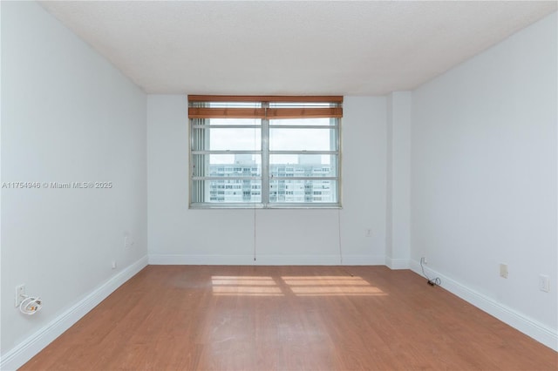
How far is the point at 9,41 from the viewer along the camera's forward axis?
192cm

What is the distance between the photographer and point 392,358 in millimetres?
2113

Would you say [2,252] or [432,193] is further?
[432,193]

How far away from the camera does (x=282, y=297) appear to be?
3.22 meters

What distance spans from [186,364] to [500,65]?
347cm

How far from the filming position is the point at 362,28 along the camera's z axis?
8.04 ft

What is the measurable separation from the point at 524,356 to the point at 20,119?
3761 millimetres

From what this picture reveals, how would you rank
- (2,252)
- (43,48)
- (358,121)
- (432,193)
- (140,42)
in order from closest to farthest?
(2,252), (43,48), (140,42), (432,193), (358,121)

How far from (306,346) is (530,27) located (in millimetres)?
3006

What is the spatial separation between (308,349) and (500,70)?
9.36 feet

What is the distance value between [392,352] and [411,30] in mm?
2469

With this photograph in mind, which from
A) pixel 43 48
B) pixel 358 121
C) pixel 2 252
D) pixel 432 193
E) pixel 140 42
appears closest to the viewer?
pixel 2 252

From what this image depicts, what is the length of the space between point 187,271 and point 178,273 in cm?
14

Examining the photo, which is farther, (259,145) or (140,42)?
(259,145)

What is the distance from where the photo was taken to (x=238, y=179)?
4559 millimetres

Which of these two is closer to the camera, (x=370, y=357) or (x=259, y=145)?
(x=370, y=357)

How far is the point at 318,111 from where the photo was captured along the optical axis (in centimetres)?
445

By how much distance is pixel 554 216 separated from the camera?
7.32 ft

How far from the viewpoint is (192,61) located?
10.2 ft

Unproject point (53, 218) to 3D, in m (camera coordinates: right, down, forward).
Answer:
(-1.72, 0.25, 2.35)

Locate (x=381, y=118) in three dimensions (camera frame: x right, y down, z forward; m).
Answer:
(1.49, -0.97, 4.49)

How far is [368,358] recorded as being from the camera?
212 centimetres

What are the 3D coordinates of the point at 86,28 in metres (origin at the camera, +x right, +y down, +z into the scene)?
(-1.55, -1.27, 2.49)
